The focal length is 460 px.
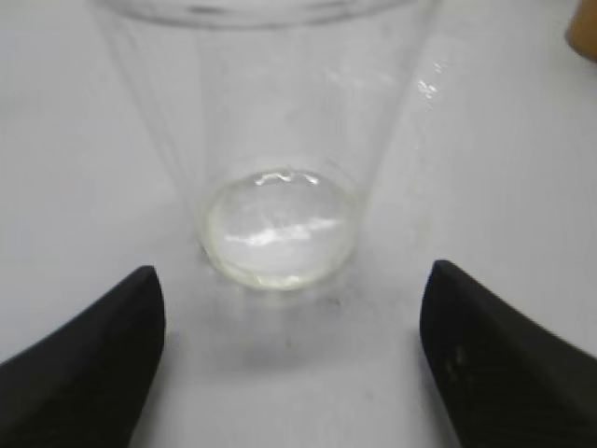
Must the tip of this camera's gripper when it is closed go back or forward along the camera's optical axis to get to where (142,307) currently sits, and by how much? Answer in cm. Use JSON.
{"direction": "back", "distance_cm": 1.9}

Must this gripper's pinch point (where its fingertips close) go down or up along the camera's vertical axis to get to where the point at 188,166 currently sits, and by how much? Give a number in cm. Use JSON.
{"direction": "up", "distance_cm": 4.0}

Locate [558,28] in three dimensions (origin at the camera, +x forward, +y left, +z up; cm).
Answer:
(22.9, -12.8, 8.9)

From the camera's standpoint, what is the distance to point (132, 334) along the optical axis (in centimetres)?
9.8

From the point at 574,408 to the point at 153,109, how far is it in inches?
6.72

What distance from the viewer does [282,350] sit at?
125 mm

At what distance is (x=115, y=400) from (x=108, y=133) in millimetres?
127

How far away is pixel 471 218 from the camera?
152 millimetres

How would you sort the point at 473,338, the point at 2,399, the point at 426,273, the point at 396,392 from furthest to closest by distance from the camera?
the point at 426,273, the point at 396,392, the point at 473,338, the point at 2,399

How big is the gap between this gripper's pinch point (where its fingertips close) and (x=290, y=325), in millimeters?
12

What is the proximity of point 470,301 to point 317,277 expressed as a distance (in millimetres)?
51

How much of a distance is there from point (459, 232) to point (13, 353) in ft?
0.447

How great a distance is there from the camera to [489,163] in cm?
16.9

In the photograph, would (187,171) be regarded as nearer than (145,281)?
No

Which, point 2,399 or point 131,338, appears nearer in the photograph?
point 2,399

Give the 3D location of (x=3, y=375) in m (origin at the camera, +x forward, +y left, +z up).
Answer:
(0.071, 0.046, -0.026)

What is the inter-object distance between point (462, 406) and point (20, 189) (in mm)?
163

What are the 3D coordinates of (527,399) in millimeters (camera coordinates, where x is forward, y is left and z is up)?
(77, -38, -32)

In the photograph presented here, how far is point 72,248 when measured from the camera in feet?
0.493

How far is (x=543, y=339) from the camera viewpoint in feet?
0.278

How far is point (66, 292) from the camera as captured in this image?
0.140 meters

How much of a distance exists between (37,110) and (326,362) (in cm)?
16.7

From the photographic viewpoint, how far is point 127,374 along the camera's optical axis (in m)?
0.096

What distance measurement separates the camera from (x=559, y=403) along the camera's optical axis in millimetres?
68

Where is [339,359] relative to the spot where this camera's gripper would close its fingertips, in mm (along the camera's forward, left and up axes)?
(1, -11, -15)

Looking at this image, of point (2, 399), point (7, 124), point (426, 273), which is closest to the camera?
point (2, 399)

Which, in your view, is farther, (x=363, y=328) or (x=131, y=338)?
(x=363, y=328)
